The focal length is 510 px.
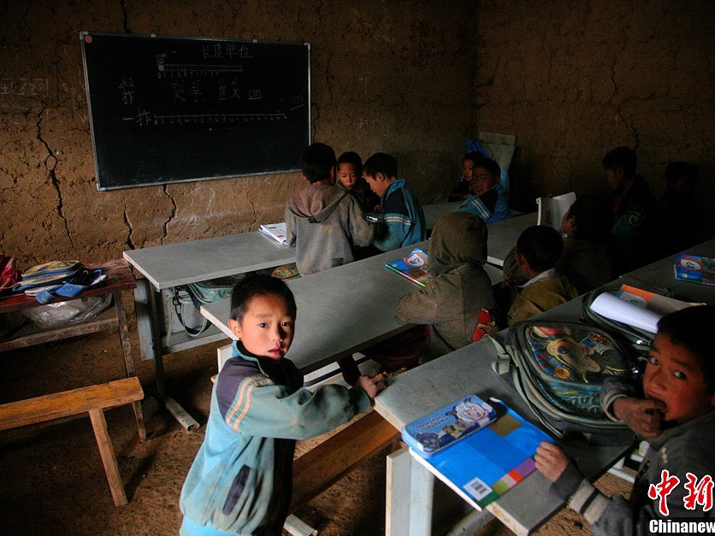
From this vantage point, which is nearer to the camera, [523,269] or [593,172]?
[523,269]

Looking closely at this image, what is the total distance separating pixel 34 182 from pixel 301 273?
1867mm

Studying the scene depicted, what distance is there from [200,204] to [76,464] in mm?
2062

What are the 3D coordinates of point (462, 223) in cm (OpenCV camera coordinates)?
(41, -18, 199)

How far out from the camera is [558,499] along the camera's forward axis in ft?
3.45

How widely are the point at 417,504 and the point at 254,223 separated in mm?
3158

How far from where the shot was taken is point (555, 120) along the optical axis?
4624 millimetres

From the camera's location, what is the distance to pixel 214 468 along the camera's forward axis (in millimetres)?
1300

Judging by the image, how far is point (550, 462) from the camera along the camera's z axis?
3.61 ft

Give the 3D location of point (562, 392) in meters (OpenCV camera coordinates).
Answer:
(0.52, 0.32, 1.29)

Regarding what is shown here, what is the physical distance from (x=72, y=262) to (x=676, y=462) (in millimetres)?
2575

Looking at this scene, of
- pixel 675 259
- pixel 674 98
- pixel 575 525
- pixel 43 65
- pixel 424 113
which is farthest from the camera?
pixel 424 113

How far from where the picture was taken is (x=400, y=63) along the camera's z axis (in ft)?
15.3

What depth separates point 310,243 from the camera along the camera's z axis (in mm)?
2746

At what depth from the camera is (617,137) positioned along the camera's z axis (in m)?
4.18

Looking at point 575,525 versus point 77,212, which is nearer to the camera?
point 575,525

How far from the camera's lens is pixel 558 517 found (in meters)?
2.06

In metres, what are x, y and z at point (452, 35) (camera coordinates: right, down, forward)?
(0.93, -2.27, 4.94)

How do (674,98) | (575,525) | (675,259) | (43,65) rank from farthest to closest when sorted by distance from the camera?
1. (674,98)
2. (43,65)
3. (675,259)
4. (575,525)

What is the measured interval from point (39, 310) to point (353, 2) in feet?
10.8

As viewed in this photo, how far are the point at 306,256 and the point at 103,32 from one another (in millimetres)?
1994

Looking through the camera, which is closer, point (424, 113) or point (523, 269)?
point (523, 269)

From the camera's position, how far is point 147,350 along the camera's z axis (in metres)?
2.89
